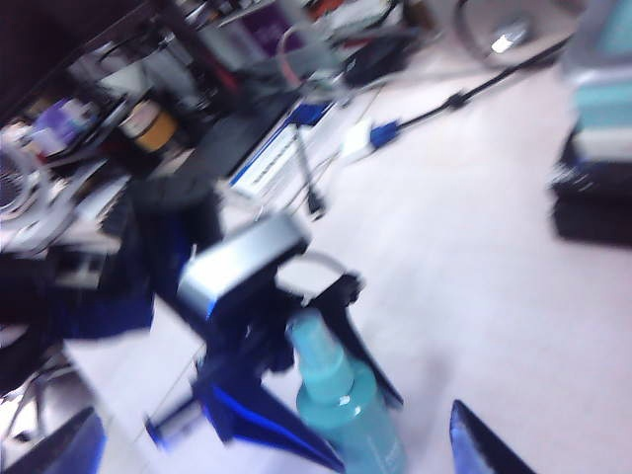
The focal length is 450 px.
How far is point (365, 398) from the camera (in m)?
0.24
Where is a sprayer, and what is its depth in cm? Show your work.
Pixel: (351, 415)
Edge pixels: (309, 427), (373, 375)
Span in the image = sqrt((373 - 309)**2 + (427 - 375)**2) = 82 px
Physical span ~ 4.6 cm
Depth = focal length * physical span / span in the image = 450 * 4.6 / 82 = 25.2 cm
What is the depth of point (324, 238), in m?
0.51
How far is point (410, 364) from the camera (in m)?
0.34
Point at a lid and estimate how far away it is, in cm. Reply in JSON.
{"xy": [314, 341], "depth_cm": 23.8}
